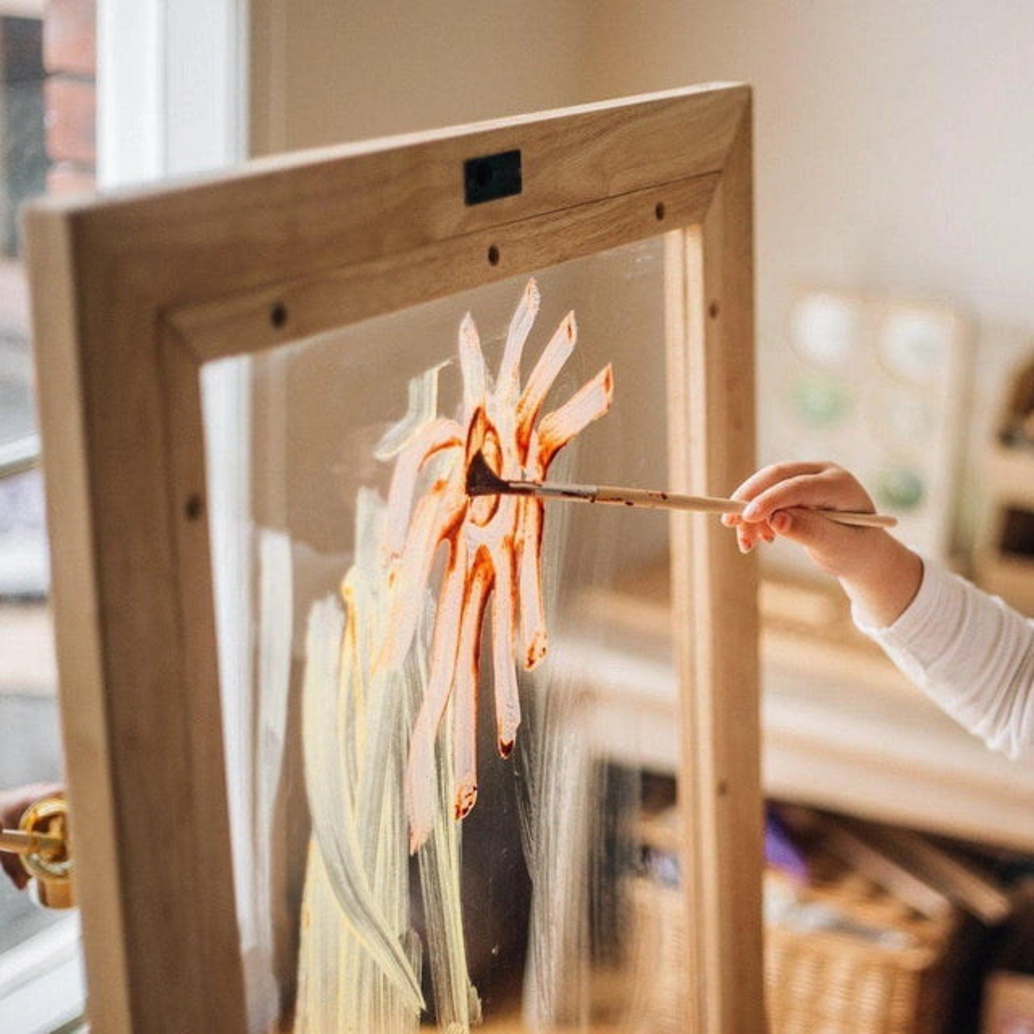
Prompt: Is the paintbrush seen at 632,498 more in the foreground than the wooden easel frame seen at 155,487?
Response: No

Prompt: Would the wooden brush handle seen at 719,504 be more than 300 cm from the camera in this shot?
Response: No

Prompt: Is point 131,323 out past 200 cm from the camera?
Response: No

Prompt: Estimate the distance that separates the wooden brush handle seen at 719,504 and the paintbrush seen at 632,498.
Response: 5.3 cm

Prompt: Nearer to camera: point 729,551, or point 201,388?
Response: Point 201,388

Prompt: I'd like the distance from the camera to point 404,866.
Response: 100.3 cm

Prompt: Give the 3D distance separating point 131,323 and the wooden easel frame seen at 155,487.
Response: 6.1 cm

